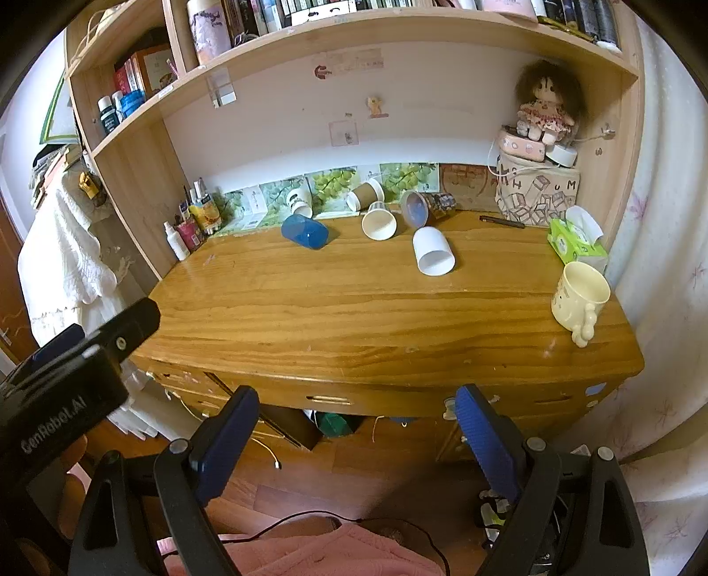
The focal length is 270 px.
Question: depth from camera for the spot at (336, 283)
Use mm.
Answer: About 506 millimetres.

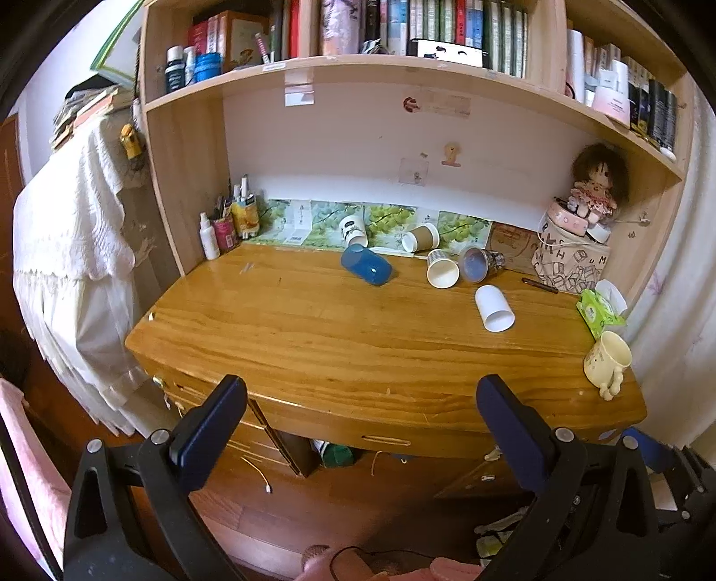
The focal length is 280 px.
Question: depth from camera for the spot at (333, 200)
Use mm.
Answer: About 740 millimetres.

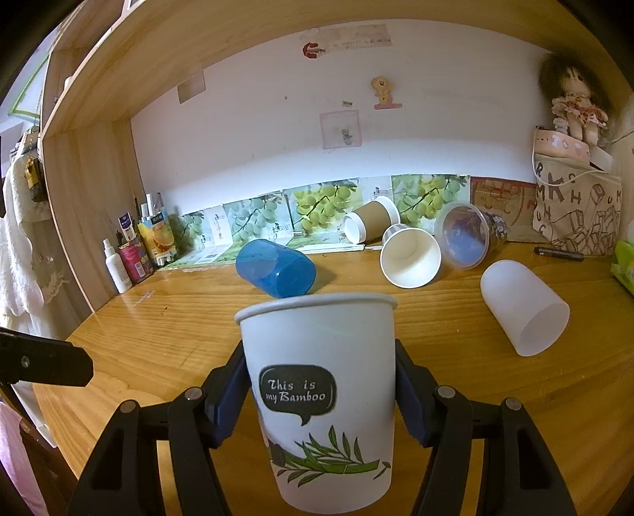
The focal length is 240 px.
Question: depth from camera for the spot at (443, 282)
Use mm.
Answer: About 276 millimetres.

